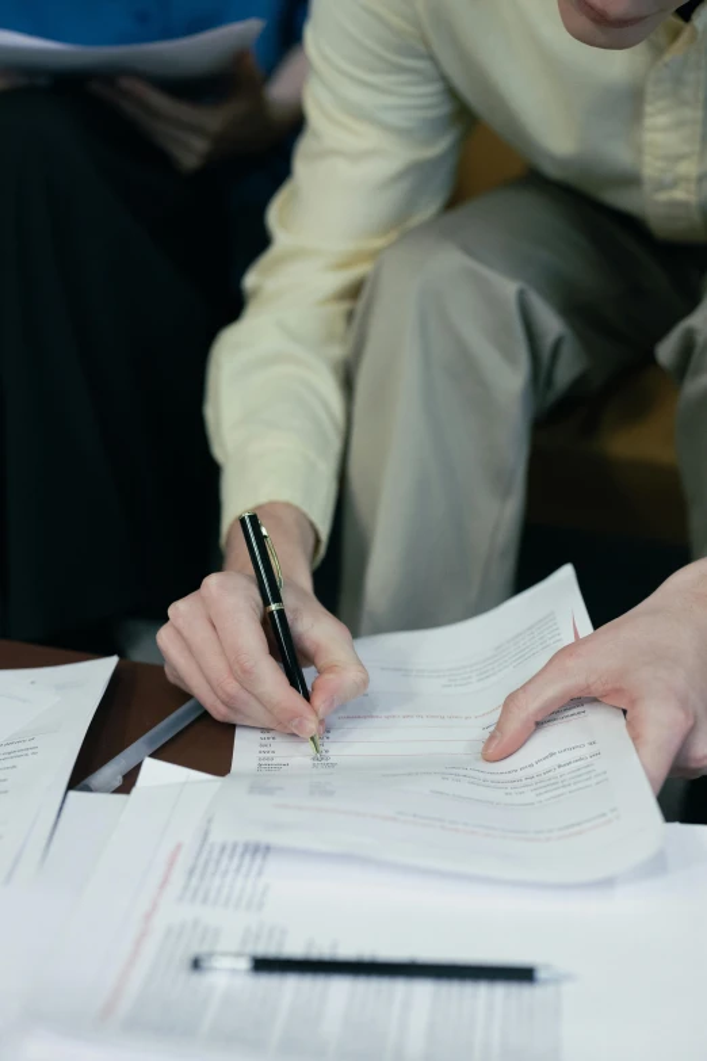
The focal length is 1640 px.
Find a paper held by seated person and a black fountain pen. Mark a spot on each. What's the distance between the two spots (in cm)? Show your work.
Paper held by seated person: pixel (440, 766), depth ≈ 81.8 cm
Black fountain pen: pixel (274, 602), depth ≈ 89.6 cm
Offset across the image ≈ 11.7 cm
Depth offset = 89.6 - 81.8 = 7.8 cm
Total distance = √(offset across the image² + depth offset²) = √(11.7² + 7.8²) = 14.1 cm
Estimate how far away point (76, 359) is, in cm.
129.9
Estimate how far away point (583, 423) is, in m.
1.303
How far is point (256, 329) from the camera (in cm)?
119.8
